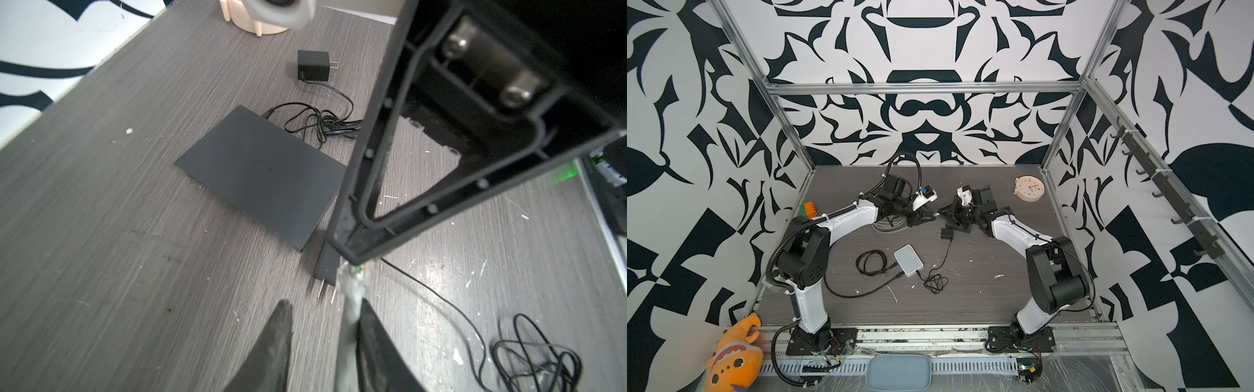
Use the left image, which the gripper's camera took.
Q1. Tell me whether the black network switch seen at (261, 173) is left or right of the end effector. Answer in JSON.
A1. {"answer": "left"}

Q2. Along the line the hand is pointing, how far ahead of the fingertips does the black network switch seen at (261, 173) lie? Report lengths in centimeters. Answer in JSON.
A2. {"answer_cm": 15.7}

